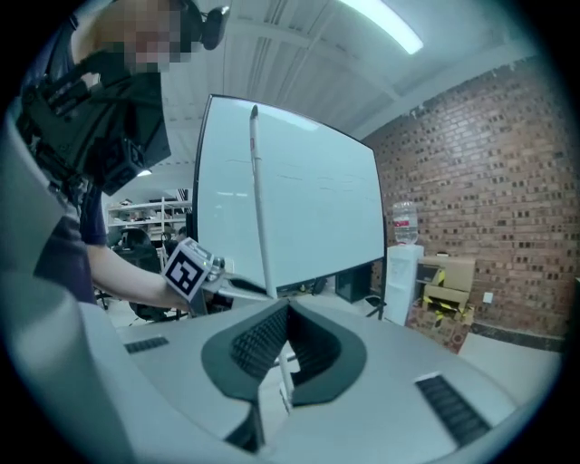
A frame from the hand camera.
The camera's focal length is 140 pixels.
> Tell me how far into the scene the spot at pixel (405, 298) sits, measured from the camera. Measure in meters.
It's about 1.020 meters away.
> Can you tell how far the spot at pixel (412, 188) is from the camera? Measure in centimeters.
Somewhere near 123.1 centimeters.
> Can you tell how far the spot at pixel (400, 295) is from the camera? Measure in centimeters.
Approximately 107.8 centimeters.
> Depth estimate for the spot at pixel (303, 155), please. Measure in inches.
24.9 inches from the camera.
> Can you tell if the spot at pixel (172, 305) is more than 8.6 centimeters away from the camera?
Yes.
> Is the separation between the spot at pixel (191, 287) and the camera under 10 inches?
Yes.
